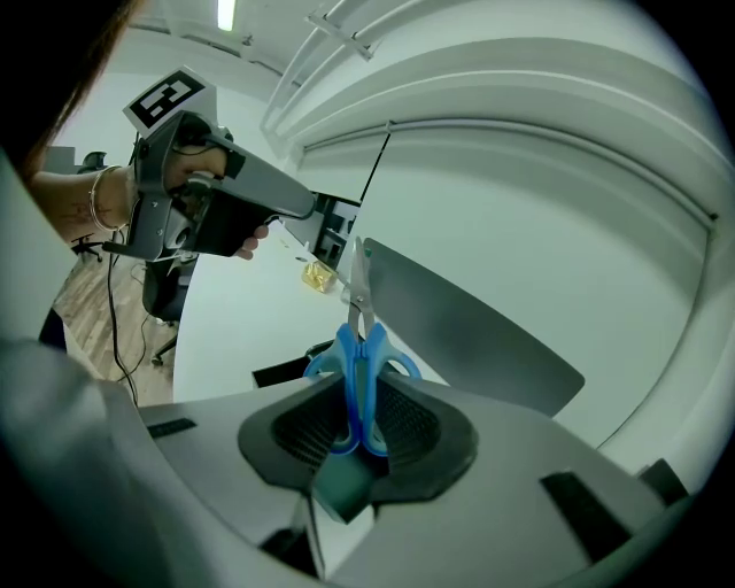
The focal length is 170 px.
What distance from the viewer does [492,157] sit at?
1.818 feet

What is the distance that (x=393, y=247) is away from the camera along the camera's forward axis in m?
0.943

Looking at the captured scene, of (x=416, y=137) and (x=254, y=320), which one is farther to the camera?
(x=416, y=137)

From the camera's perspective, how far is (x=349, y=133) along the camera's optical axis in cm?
125.4

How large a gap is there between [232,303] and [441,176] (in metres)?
1.015

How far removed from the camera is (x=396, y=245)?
3.039 ft

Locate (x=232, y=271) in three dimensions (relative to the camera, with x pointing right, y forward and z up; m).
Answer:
(-0.482, 0.526, 0.067)

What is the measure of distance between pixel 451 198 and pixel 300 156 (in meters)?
2.427

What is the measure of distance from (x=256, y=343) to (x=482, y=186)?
974 millimetres

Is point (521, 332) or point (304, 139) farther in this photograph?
point (304, 139)

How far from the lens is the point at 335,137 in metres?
1.428

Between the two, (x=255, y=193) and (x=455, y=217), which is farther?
(x=455, y=217)

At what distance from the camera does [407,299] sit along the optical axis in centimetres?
55.6

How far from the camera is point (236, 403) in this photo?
0.183 ft

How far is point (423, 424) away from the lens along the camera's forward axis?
0.064 metres

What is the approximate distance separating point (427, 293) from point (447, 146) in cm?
82.4

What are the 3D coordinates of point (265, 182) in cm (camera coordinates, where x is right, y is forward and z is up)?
(-7.6, 10.7, 8.2)

